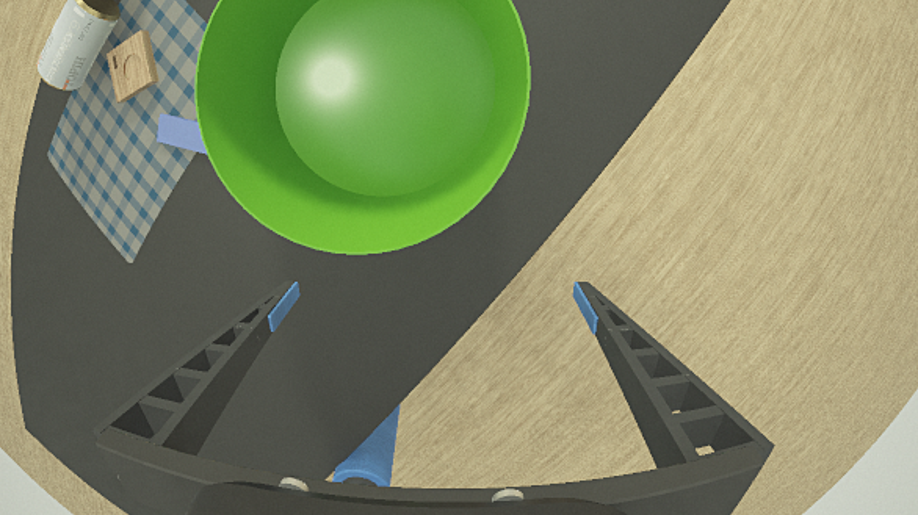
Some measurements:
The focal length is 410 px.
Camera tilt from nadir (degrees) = 23
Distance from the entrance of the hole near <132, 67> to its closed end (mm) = 3
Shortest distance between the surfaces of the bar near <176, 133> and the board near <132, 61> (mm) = 38
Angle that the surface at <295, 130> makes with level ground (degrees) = 1
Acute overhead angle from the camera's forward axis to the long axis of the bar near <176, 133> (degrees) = 71
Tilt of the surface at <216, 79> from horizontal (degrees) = 88
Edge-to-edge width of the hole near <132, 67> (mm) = 32
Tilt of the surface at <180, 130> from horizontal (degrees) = 0
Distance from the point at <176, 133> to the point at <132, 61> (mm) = 109
